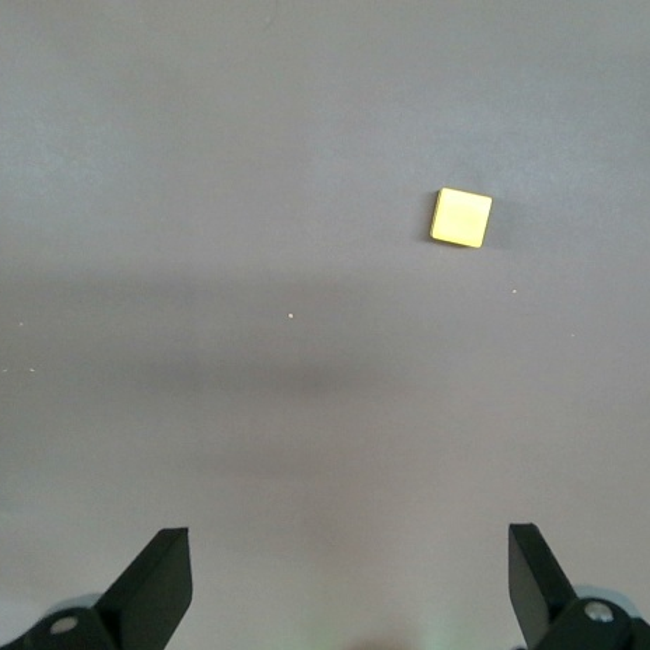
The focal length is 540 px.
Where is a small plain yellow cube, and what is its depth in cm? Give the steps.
Location: (461, 210)
Endpoints: (434, 211), (486, 223)
Apparent size = sqrt((486 - 434)^2 + (223 - 211)^2) = 53 px
Real size: about 5.2 cm
Distance = focal length * real size / apparent size = 540 * 5.2 / 53 = 53.0 cm
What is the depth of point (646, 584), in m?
0.67
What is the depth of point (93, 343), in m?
0.62
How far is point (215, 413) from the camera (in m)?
0.64
